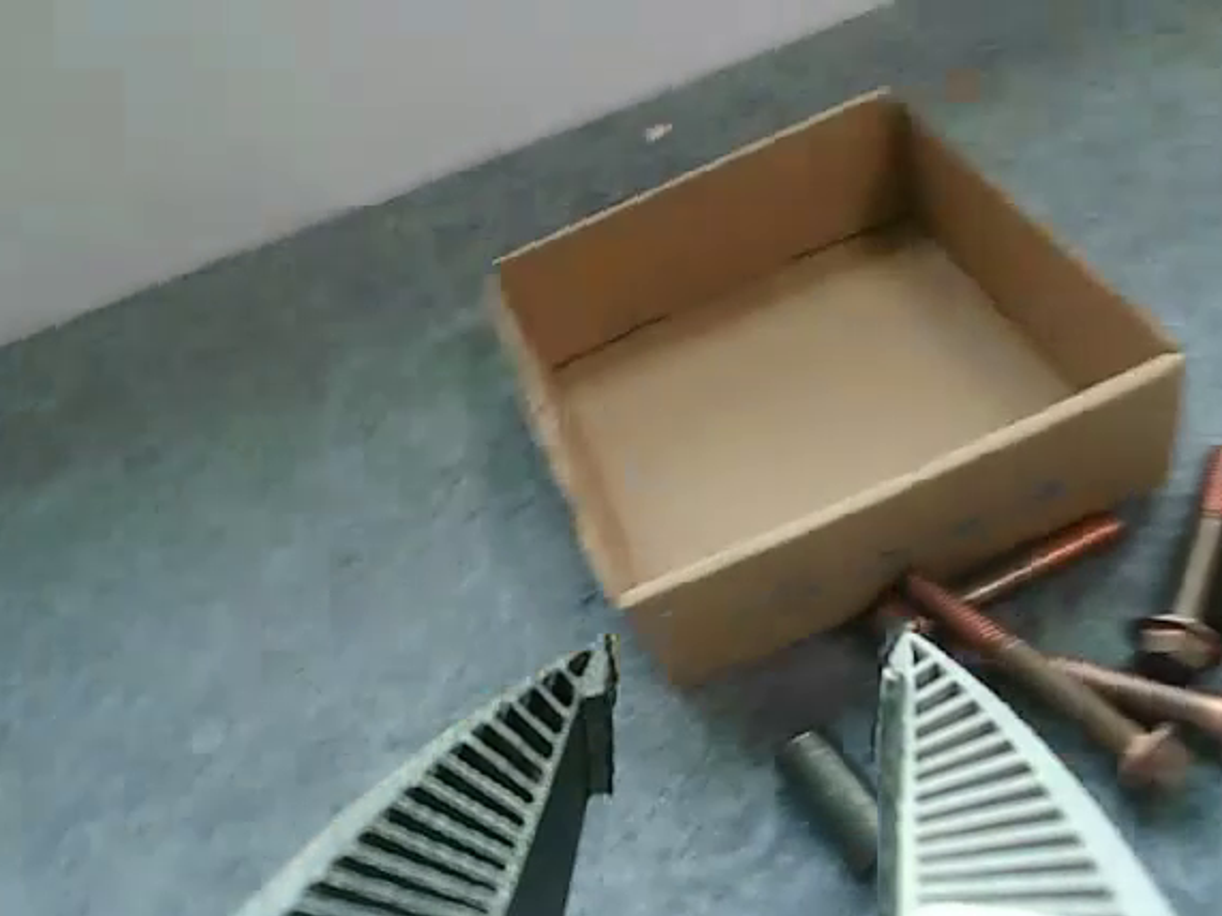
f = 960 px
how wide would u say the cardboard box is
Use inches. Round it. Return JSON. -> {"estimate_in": 6}
